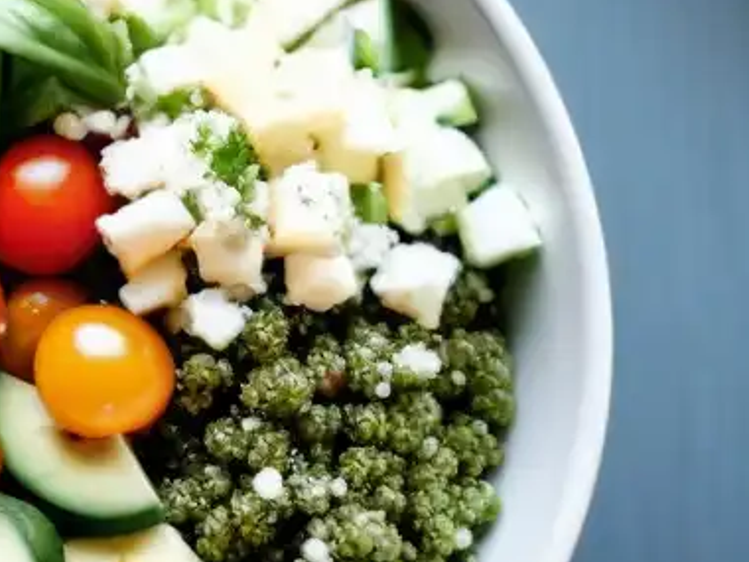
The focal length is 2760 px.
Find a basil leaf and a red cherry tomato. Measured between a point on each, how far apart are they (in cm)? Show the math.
Basil leaf: at (42, 34), depth ≈ 46.0 cm
Red cherry tomato: at (44, 206), depth ≈ 47.4 cm
Offset across the image ≈ 2.8 cm
Depth offset = 47.4 - 46.0 = 1.4 cm
Distance = √(offset across the image² + depth offset²) = √(2.8² + 1.4²) = 3.1 cm
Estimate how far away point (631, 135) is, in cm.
56.9
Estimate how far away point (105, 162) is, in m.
0.475
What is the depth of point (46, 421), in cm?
47.7
